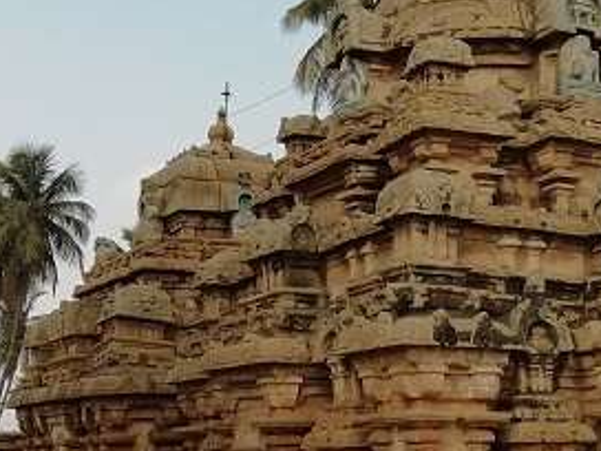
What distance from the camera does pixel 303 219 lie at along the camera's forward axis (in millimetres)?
11187

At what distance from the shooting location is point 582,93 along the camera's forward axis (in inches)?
465

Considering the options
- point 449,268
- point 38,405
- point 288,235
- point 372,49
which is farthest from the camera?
point 38,405

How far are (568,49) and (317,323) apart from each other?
4.32 m

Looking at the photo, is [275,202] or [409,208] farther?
[275,202]

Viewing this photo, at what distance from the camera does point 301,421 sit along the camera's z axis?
33.6 ft

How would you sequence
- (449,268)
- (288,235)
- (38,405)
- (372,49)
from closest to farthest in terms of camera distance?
(449,268) < (288,235) < (372,49) < (38,405)

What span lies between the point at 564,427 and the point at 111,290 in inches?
468

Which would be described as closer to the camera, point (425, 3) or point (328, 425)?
point (328, 425)

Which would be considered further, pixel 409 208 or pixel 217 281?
pixel 217 281

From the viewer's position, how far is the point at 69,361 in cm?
1867

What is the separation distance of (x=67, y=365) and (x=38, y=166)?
81.2 ft

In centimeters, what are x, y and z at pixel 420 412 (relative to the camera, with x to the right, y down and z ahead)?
(96, 149, 868)

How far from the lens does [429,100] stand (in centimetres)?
1063

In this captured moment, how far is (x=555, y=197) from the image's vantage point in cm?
1094

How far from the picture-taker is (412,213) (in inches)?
368

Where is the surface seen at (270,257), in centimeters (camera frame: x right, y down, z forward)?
(-29, 32, 1111)

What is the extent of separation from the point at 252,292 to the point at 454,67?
326cm

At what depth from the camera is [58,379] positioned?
18525 millimetres

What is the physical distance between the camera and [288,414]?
10278 mm

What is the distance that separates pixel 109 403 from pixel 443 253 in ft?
25.1

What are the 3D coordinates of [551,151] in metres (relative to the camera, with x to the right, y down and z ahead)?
(2.53, -0.75, 10.98)

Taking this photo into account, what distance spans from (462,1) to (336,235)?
13.7 feet
